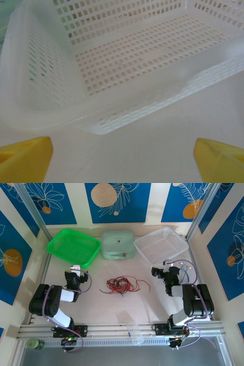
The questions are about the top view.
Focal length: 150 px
Seen from the camera, of the spot at pixel <141, 96> and the spot at pixel <50, 35> the further one is the spot at pixel <50, 35>.
Going straight from the spot at pixel <235, 69> to the white perforated basket located at <125, 61> covers 15 centimeters.
The white perforated basket located at <125, 61> lies at roughly 25 centimeters from the camera.
The camera is separated from the spot at pixel <235, 69> by 19 centimeters.
The distance separating the spot at pixel <11, 88> and the spot at pixel <61, 155> is roughly 10 centimeters.
Of the two, the spot at pixel <153, 157> and the spot at pixel <11, 88>, the one nearest the camera is the spot at pixel <11, 88>.
Relative to the camera, the spot at pixel <61, 155> sits at a depth of 17 centimeters.
By my estimate, the spot at pixel <208, 111> is 18 centimeters from the camera.
